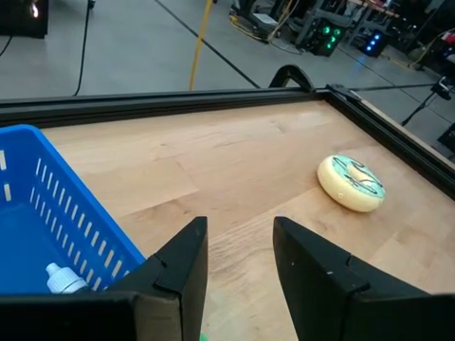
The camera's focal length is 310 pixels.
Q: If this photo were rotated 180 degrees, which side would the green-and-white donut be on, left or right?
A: left
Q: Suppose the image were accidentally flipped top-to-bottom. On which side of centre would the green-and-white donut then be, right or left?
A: right
